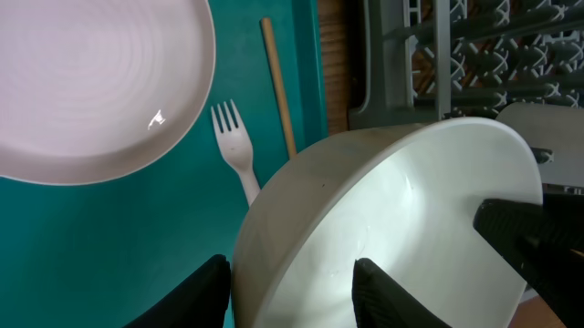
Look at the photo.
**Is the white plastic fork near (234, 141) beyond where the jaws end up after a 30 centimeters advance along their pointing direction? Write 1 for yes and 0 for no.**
0

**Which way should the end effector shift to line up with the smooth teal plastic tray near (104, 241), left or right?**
left

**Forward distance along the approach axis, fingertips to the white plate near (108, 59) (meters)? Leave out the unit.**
0.143

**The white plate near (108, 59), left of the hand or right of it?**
left

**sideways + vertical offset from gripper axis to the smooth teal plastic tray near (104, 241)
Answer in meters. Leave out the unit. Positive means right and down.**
(-0.145, 0.081)

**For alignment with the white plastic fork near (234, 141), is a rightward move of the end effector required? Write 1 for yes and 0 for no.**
0

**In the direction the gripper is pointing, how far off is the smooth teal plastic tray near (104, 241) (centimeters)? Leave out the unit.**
10.6

